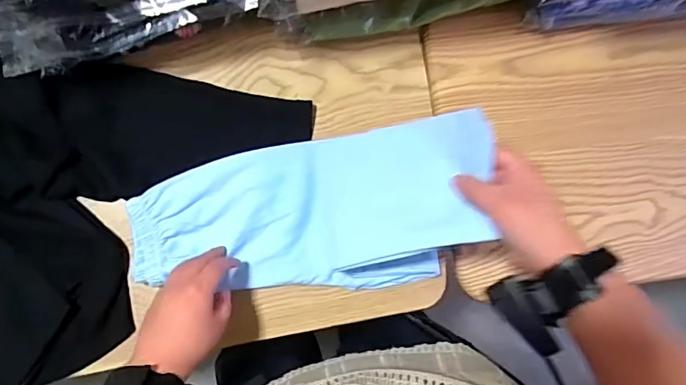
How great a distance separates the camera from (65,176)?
0.539m

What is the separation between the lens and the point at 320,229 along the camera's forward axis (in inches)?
21.89

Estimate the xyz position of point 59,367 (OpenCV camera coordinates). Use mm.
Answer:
(-312, 193, 516)

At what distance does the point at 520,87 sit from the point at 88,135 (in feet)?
1.664

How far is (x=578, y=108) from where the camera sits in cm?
60.4

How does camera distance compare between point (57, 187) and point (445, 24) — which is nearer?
point (57, 187)

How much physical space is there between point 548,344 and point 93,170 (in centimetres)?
49.8

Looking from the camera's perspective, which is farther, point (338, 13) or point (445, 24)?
point (445, 24)

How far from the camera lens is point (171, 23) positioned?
1.568 feet

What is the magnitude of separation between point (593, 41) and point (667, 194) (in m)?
0.206

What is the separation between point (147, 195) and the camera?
0.535 m

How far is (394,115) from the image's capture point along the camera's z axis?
0.580 meters

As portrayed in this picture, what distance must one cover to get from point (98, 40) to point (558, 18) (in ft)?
1.635

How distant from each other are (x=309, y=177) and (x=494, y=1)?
30.7cm

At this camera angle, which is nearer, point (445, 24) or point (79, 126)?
point (79, 126)

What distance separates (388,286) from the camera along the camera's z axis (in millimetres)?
563

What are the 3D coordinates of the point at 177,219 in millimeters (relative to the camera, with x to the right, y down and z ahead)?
(-185, 30, 533)

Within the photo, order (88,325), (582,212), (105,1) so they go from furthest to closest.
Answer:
1. (582,212)
2. (88,325)
3. (105,1)

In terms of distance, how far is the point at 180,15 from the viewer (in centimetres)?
48.3

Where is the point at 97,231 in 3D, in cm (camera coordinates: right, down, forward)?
(-28.1, 4.5, 54.4)

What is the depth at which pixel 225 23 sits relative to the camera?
566 millimetres

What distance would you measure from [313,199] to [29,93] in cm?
33.4

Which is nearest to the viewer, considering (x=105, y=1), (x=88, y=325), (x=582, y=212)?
(x=105, y=1)
